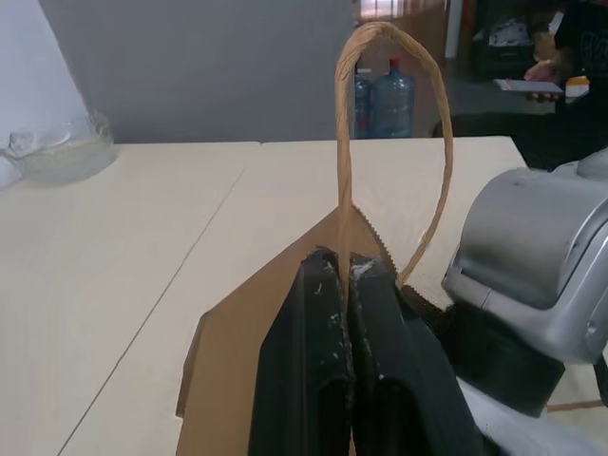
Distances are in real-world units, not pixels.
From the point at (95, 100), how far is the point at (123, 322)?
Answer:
Approx. 22.4 inches
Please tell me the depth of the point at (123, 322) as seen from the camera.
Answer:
Approx. 13.4 inches
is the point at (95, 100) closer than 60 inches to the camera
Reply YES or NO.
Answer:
YES
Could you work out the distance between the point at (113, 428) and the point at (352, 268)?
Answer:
Approx. 10.6 inches
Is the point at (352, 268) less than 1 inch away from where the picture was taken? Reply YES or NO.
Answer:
NO
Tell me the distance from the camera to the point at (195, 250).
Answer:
Approx. 16.4 inches
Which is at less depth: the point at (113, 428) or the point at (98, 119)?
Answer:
The point at (113, 428)
